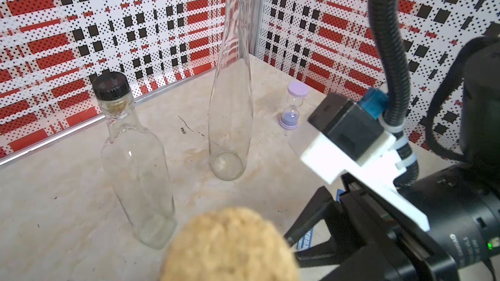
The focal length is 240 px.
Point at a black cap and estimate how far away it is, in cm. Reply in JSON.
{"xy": [110, 85], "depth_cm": 20.3}
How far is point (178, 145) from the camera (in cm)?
51.6
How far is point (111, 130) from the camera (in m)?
0.232
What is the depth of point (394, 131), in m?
0.151
